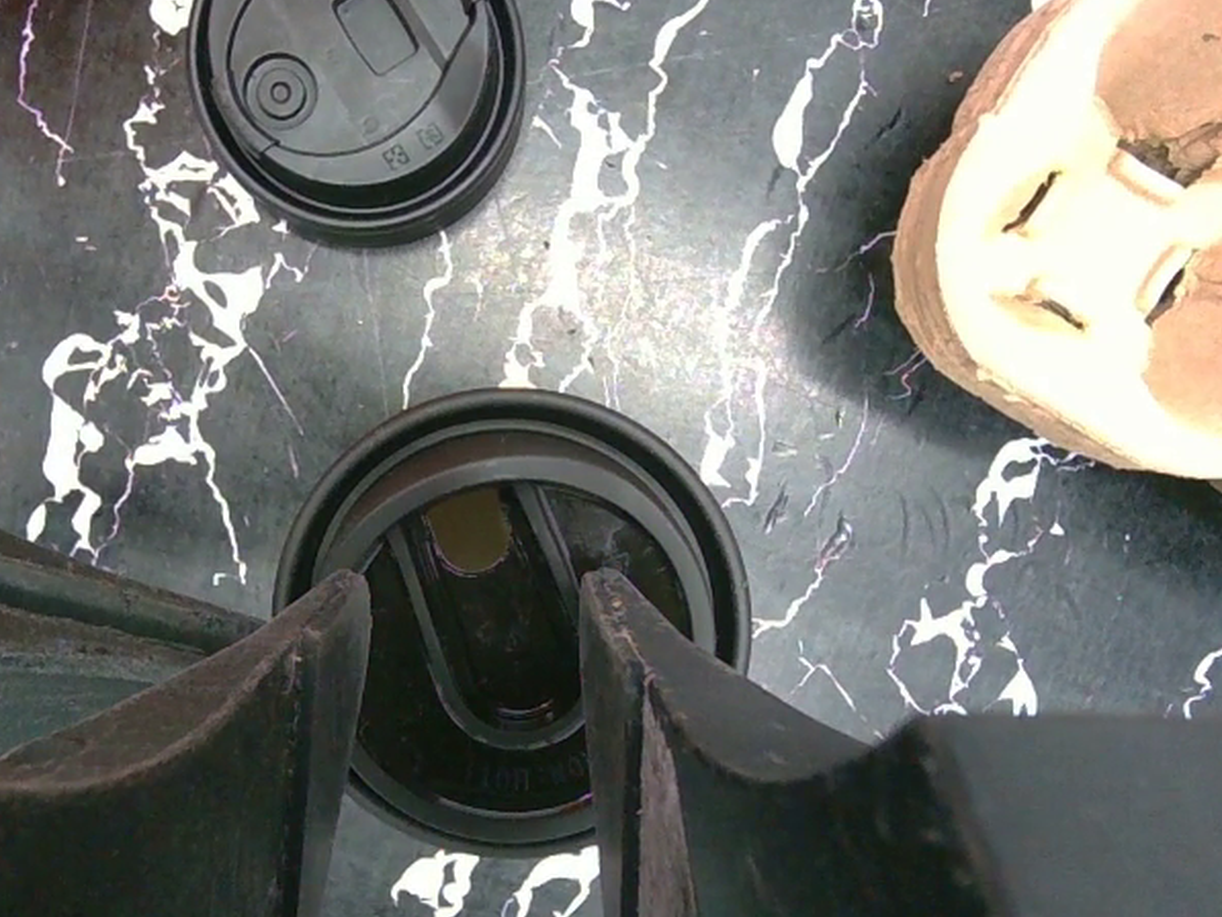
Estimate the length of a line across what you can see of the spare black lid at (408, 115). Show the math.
Physical span ≈ 8.5 cm
Edge pixels: (201, 115), (522, 115)
Span in the image = 522 − 201 = 321 px
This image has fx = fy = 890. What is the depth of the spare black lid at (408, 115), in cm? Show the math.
Distance = focal length × physical span ÷ span in the image = 890 × 8.5 ÷ 321 = 23.6 cm
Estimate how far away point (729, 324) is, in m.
0.266
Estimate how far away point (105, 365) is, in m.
0.270
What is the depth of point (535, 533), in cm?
15.0
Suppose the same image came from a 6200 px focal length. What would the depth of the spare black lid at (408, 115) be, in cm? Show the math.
Distance = focal length × physical span ÷ span in the image = 6200 × 8.5 ÷ 321 = 164.2 cm
